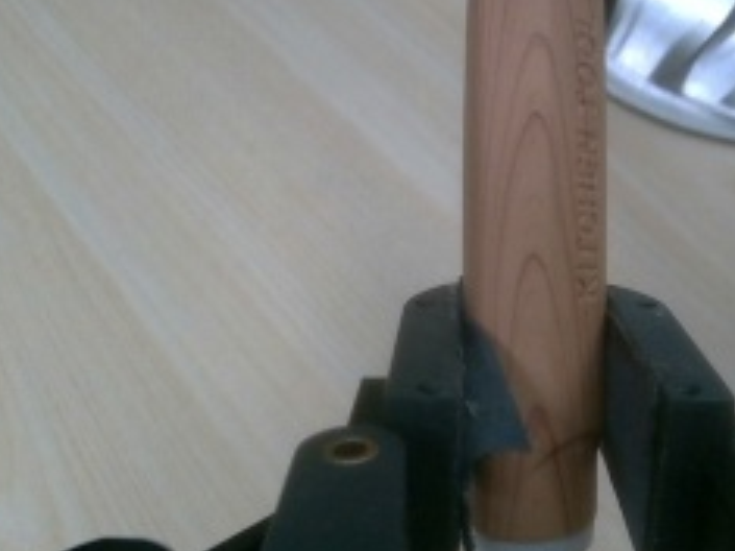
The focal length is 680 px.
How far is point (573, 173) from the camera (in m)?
0.089
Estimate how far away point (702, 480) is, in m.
0.076
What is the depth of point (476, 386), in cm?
9.0
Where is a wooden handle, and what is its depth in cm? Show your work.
Location: (533, 280)
Edge pixels: (467, 242), (602, 242)
Apparent size = 602 - 467 = 135 px
Real size ~ 1.8 cm
Distance = focal length * real size / apparent size = 680 * 1.8 / 135 = 9.1 cm
